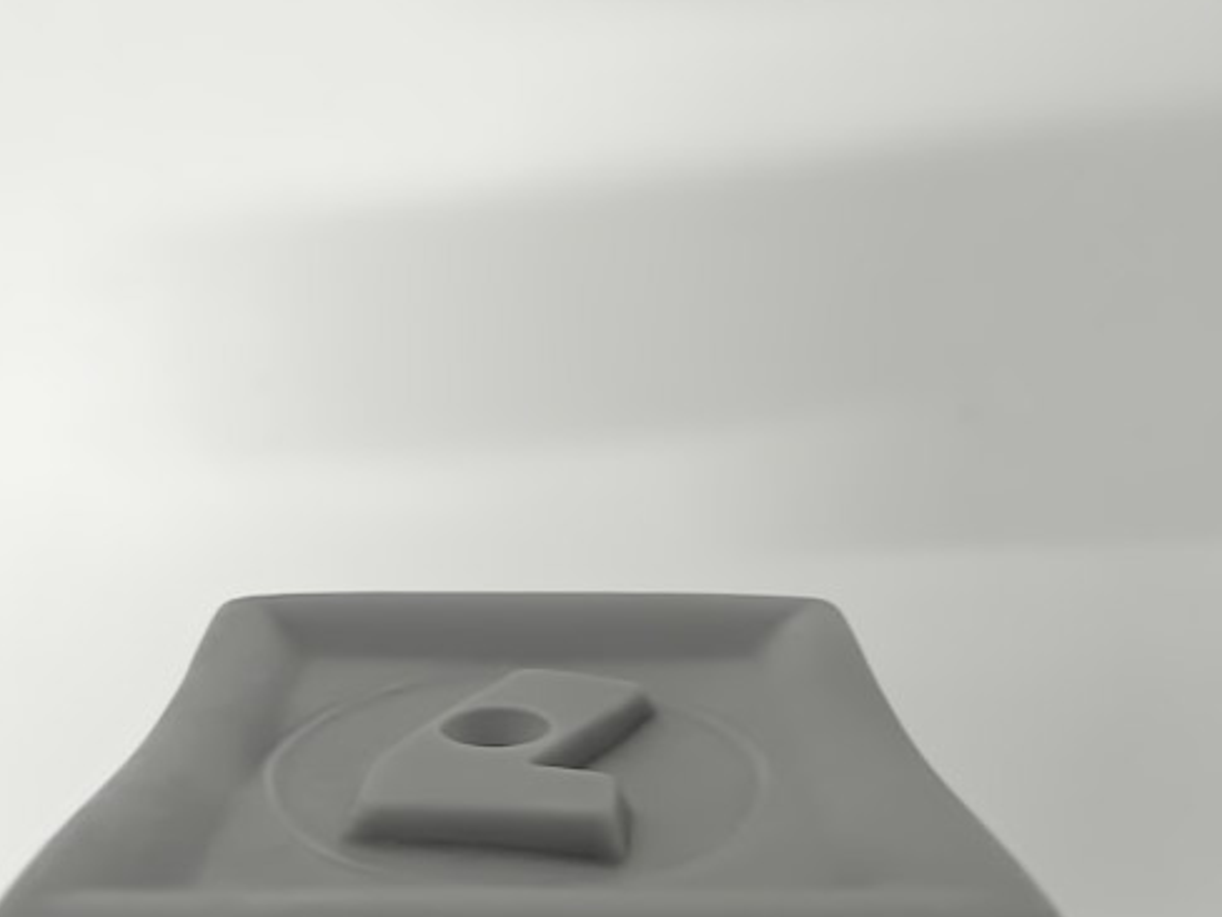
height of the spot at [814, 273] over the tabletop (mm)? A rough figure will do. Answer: It's 0mm up.
